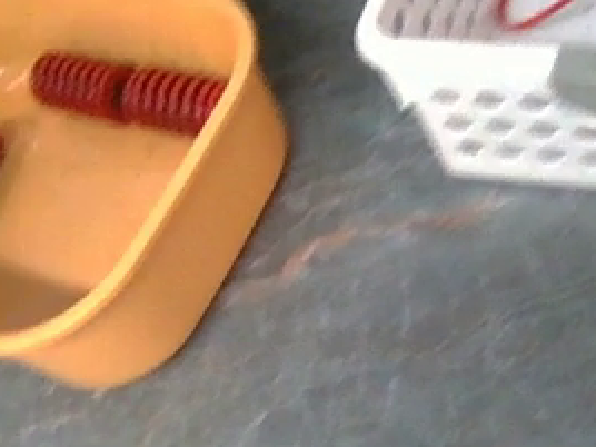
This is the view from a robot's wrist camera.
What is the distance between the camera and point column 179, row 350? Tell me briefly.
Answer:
Around 33.1 cm.
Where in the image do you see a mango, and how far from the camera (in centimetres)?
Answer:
I can't see the mango here.
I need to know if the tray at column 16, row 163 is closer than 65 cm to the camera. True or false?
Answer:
true
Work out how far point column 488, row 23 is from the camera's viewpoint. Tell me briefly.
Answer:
Maybe 34.6 cm.
